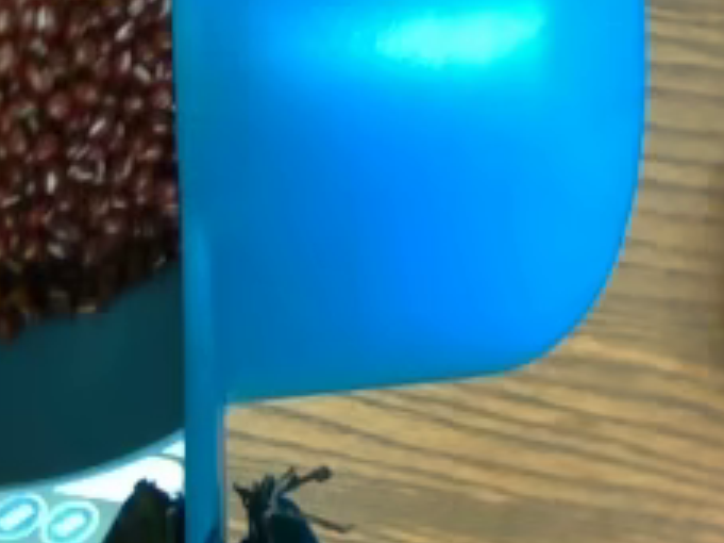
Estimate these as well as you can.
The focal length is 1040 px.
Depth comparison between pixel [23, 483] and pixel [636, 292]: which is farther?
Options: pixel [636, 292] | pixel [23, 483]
pixel [636, 292]
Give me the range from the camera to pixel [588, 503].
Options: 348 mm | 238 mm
348 mm
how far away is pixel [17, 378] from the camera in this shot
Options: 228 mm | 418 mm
228 mm
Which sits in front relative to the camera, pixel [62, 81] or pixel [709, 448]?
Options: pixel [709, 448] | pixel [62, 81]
pixel [62, 81]
